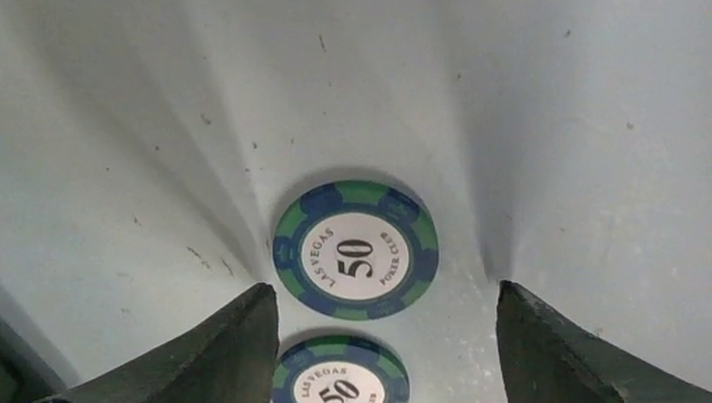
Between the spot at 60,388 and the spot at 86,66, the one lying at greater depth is the spot at 60,388.
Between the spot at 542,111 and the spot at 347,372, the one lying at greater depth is the spot at 347,372.
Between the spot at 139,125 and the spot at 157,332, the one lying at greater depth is the spot at 157,332.
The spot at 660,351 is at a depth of 160 millimeters.
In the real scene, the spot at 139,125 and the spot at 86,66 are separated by 15 millimeters, point to point.
